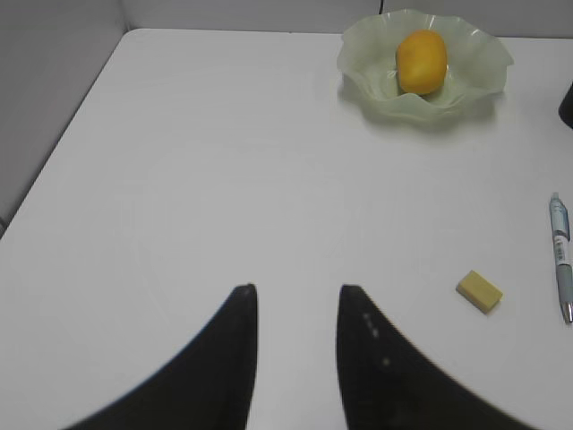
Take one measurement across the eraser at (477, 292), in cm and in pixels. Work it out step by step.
Physical size ≈ 2.3 cm
Edge pixels: (471, 301), (487, 281)
Apparent size = √((487 − 471)² + (301 − 281)²) = 26 px
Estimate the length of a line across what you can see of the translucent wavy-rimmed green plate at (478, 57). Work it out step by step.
Physical size ≈ 19.7 cm
Edge pixels: (339, 53), (505, 79)
Apparent size = √((505 − 339)² + (79 − 53)²) = 168 px
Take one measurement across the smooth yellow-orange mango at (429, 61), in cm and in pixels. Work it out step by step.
Physical size ≈ 6.0 cm
Edge pixels: (398, 64), (447, 60)
Apparent size = √((447 − 398)² + (64 − 60)²) = 49 px
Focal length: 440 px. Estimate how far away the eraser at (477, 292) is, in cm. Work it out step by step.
Distance from the camera = focal length × physical size ÷ apparent size = 440 × 2.3 ÷ 26 = 38.9 cm
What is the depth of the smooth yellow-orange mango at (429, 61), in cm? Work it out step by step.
Distance from the camera = focal length × physical size ÷ apparent size = 440 × 6.0 ÷ 49 = 53.9 cm
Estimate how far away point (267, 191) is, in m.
0.473
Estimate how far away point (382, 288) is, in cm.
39.3
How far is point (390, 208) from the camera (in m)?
0.455
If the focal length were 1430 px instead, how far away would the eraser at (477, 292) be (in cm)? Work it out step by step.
Distance from the camera = focal length × physical size ÷ apparent size = 1430 × 2.3 ÷ 26 = 126.5 cm
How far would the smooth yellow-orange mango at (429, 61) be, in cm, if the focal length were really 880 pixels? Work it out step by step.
Distance from the camera = focal length × physical size ÷ apparent size = 880 × 6.0 ÷ 49 = 107.8 cm
